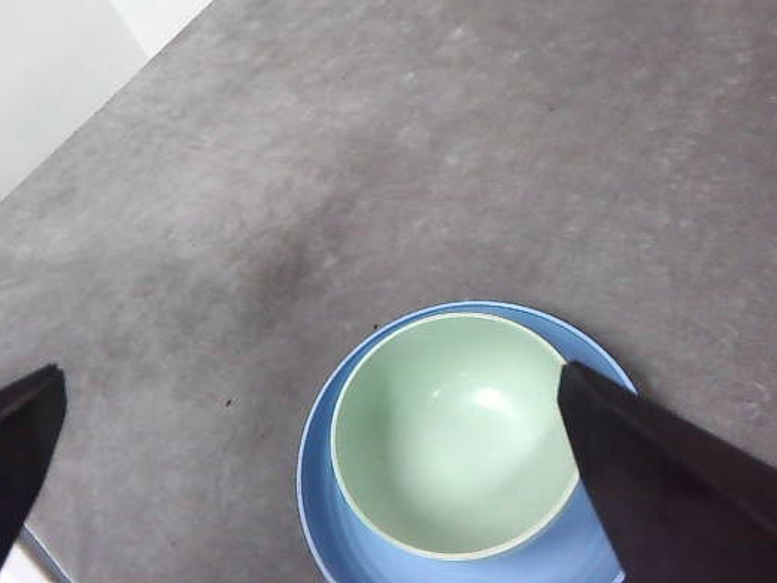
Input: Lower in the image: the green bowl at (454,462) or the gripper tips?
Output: the green bowl at (454,462)
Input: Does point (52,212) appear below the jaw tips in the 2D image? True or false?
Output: false
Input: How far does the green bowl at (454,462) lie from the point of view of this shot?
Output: 39.7 cm
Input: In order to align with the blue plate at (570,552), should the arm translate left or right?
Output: right
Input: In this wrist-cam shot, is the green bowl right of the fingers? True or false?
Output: true
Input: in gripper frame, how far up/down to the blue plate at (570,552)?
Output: down by 21.6 cm
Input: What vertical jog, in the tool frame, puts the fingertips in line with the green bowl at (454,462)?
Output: down by 20.3 cm
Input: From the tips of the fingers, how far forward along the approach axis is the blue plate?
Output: 16.2 cm
